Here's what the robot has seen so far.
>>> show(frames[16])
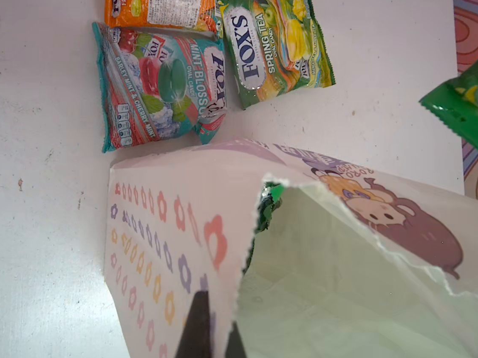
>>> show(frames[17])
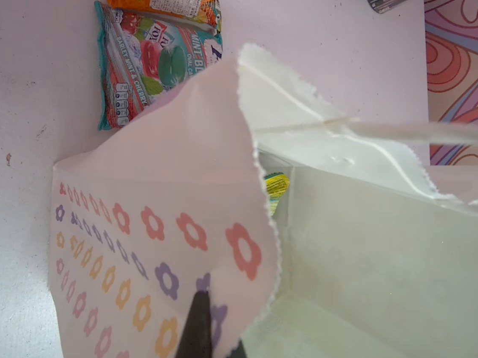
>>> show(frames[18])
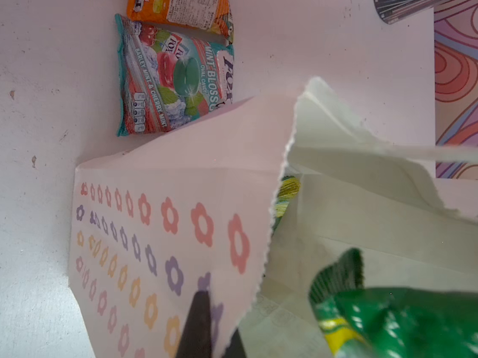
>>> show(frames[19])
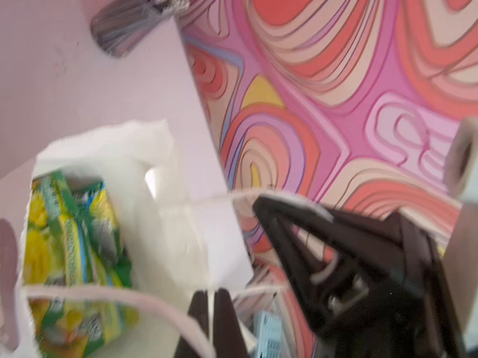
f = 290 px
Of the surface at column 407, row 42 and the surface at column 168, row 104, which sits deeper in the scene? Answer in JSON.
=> {"answer": "surface at column 168, row 104"}
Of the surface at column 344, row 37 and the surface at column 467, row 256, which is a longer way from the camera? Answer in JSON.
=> {"answer": "surface at column 344, row 37"}
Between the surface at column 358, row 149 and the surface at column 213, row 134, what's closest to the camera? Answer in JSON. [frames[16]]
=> {"answer": "surface at column 213, row 134"}
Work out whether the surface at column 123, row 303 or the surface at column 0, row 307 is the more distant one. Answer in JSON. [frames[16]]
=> {"answer": "surface at column 0, row 307"}
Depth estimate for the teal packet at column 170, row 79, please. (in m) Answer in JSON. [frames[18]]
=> {"answer_m": 0.300}
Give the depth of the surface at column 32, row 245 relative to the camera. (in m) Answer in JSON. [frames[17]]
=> {"answer_m": 0.253}
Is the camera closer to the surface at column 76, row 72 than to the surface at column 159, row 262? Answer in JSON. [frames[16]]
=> {"answer": false}
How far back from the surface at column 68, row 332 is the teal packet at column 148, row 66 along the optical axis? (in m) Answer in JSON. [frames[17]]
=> {"answer_m": 0.121}
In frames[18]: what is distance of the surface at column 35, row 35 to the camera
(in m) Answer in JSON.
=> {"answer_m": 0.252}
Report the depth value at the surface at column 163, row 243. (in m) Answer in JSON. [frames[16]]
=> {"answer_m": 0.118}
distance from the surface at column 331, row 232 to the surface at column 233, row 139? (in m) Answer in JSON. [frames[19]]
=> {"answer_m": 0.579}
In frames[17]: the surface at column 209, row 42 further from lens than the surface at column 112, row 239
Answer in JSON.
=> {"answer": true}
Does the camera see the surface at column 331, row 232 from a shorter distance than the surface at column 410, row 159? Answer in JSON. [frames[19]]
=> {"answer": true}
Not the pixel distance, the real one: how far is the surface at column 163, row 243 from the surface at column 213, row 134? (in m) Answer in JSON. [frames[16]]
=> {"answer_m": 0.231}
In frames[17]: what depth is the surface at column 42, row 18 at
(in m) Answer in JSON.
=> {"answer_m": 0.245}
